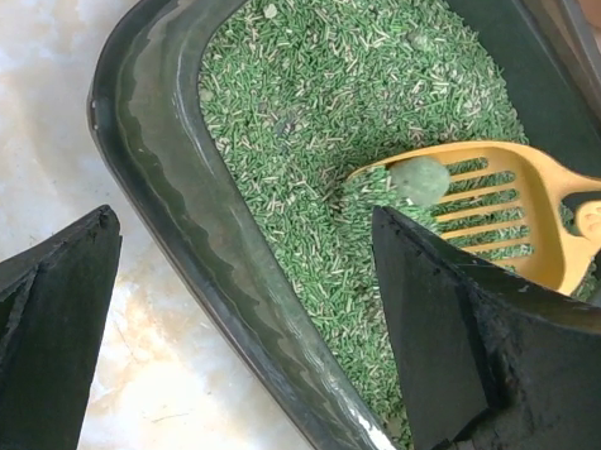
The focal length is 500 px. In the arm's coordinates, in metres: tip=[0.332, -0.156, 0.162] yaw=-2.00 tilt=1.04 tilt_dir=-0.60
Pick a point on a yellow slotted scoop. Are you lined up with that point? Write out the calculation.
Yellow slotted scoop: at (530, 186)
Spot straight below the gripper: (210, 221)
Offset right in the picture ≈ 0.173 m
Offset up in the picture ≈ 0.018 m
Picture right, in the arm's axes = (cos(yaw), sin(yaw)) = (cos(-2.00), sin(-2.00)) = (-0.416, -0.909)
Picture up, in the arm's axes = (-sin(yaw), cos(yaw)) = (0.909, -0.416)
Move = offset right · picture right + offset up · picture up = 0.173 · (-0.416, -0.909) + 0.018 · (0.909, -0.416) = (-0.056, -0.165) m
Target = tip + move = (0.332, -0.156) + (-0.056, -0.165) = (0.276, -0.321) m
Length of the move = √((-0.056)² + (-0.165)²) = 0.174 m
Lined up (within 0.02 m)? 0.174 ≥ 0.02, so no
